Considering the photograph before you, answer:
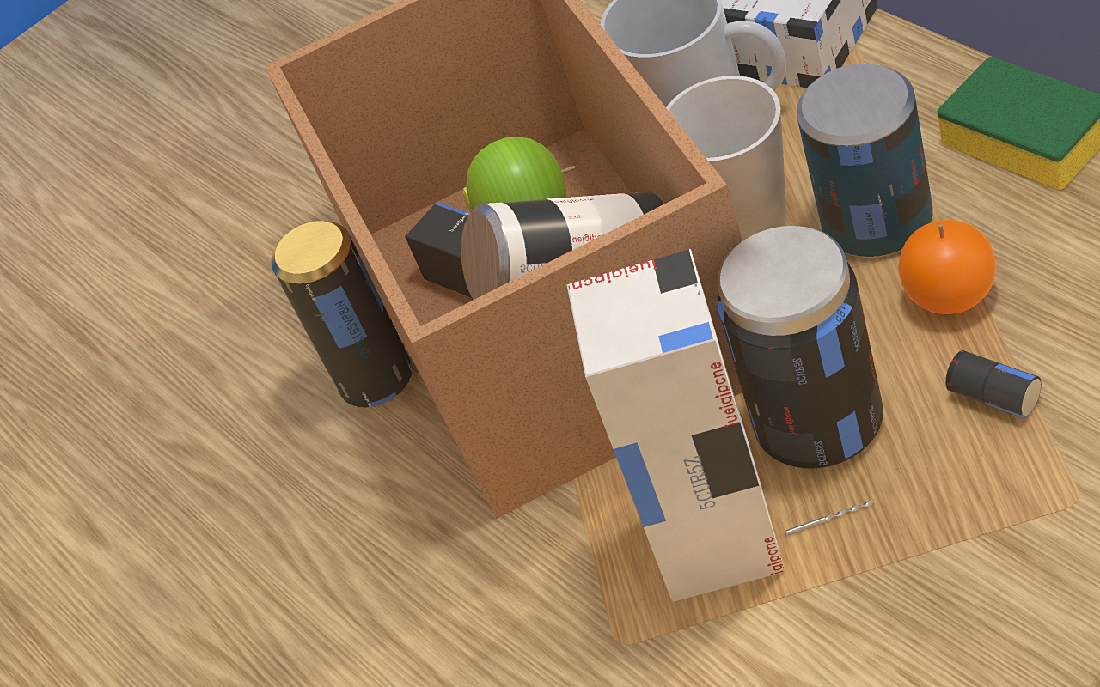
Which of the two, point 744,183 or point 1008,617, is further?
point 744,183

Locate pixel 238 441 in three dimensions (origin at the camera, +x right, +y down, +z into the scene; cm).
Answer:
(-21.1, 6.7, 127.6)

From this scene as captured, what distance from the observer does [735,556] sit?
107.4 centimetres

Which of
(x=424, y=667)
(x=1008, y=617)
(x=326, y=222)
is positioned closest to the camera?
(x=1008, y=617)

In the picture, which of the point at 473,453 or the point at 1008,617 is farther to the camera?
the point at 473,453

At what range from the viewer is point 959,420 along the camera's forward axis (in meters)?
1.130

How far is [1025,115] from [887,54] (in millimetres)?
152

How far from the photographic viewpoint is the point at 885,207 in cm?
119.5

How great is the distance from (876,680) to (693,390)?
20.3 cm

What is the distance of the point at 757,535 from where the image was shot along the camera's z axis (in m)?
1.062

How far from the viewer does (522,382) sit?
3.627ft

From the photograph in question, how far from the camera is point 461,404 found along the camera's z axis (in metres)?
1.097

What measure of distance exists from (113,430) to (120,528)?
90 mm

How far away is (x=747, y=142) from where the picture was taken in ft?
4.174

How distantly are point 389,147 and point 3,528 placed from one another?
373mm

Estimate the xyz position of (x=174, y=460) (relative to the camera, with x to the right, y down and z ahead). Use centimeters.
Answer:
(-25.6, 8.0, 128.0)

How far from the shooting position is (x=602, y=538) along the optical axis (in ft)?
3.747
